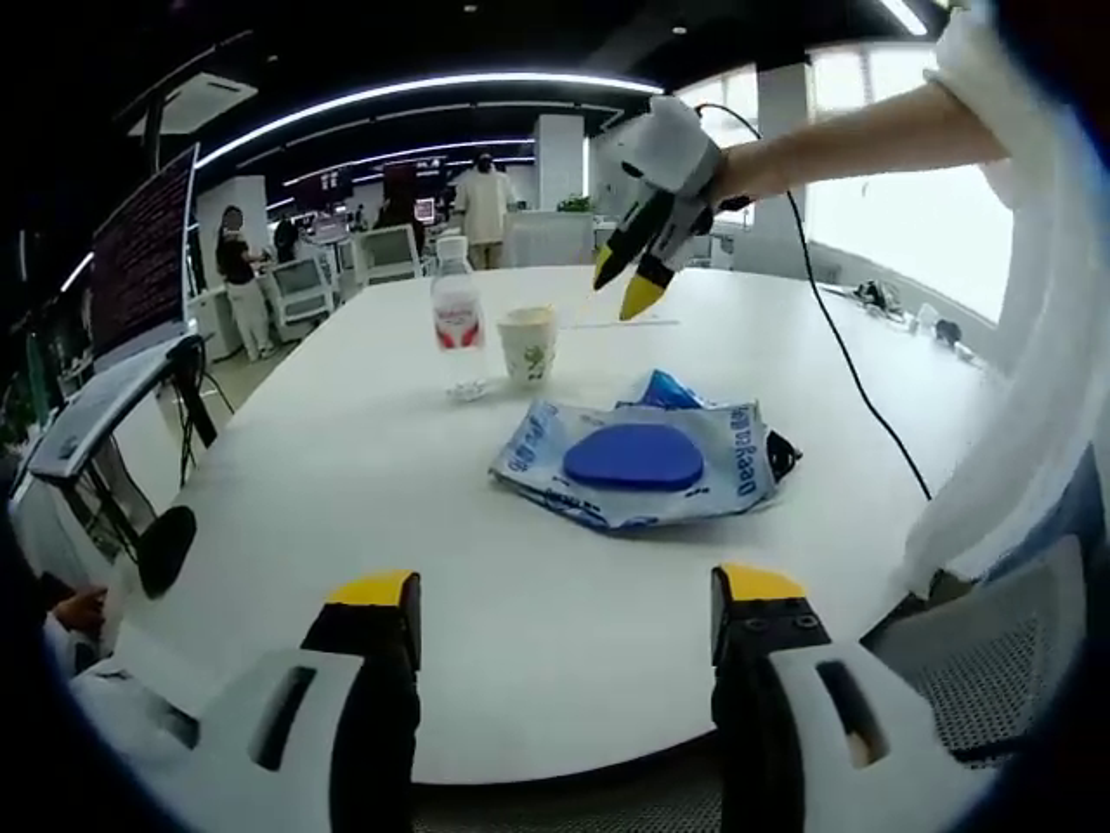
[request] Looking at the picture, what's the actual width of the paper cup at pixel column 529, row 344, in cm? Return JSON.
[reply] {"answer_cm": 5.7}
[request] The round white table at pixel column 521, row 575 and the darker blue packet at pixel column 670, row 394: which is further from the camera? Return JSON.
[reply] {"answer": "darker blue packet"}
[request] Measure the straight-line distance from the round white table at pixel column 521, row 575 to the darker blue packet at pixel column 670, row 394. I need it in cm. Return JSON.
[reply] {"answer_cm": 22.3}
[request] Could you estimate how far the paper cup at pixel column 529, row 344 is from the camera, in cm? Return JSON.
[reply] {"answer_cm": 38.7}
